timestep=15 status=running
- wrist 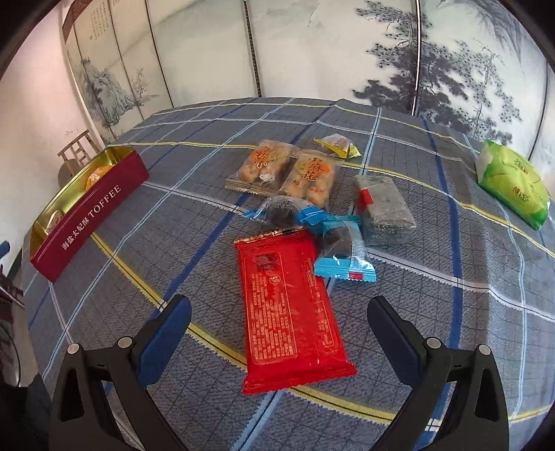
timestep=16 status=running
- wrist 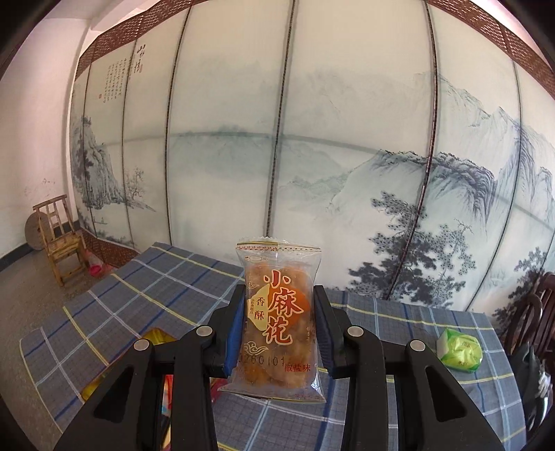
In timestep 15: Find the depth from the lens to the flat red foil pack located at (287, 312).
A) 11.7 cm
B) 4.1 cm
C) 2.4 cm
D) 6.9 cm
A
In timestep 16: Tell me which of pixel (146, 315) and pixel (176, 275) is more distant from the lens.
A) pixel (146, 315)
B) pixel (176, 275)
B
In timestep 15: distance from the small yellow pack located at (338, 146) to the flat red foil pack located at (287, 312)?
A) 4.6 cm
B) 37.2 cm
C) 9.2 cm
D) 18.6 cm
D
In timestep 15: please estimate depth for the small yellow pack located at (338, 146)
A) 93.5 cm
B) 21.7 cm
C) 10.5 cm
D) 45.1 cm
B
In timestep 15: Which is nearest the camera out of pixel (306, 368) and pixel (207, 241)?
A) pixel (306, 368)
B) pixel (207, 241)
A
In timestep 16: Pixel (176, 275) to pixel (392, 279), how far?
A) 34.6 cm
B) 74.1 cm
B
